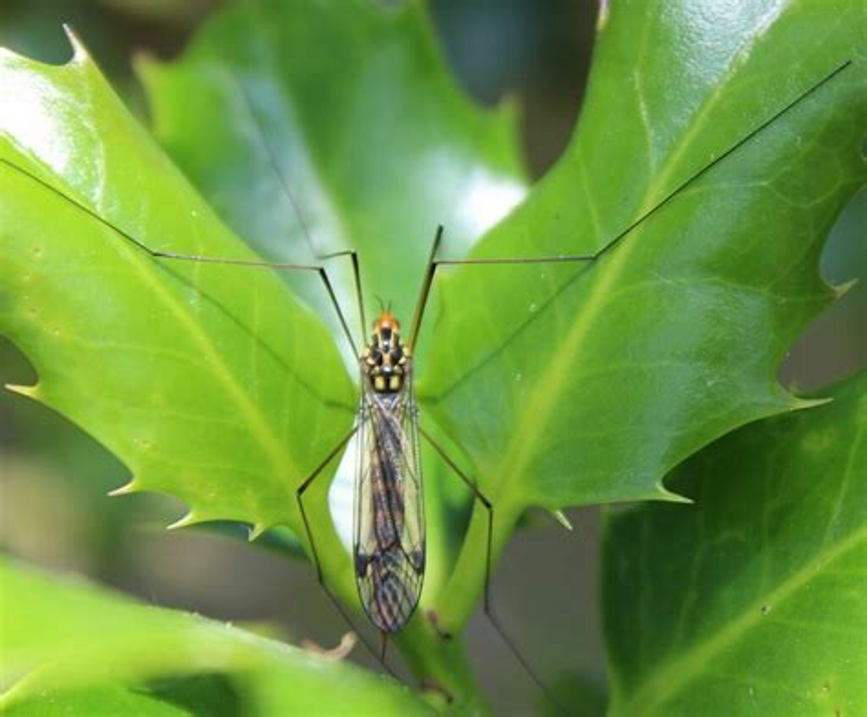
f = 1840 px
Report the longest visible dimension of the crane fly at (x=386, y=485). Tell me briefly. Around 0.6 inches, longest side.
